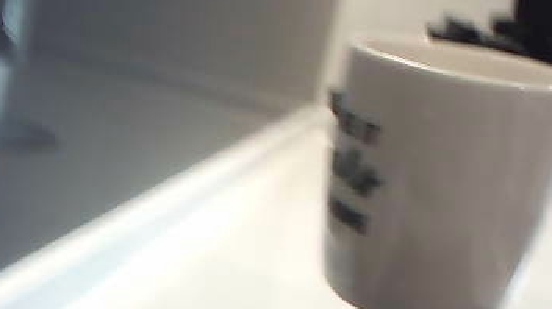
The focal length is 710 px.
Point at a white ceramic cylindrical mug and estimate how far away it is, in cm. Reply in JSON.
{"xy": [454, 136], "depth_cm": 23.3}
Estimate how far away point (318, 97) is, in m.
1.416
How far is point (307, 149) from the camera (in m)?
1.350
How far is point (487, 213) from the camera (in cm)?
24.6
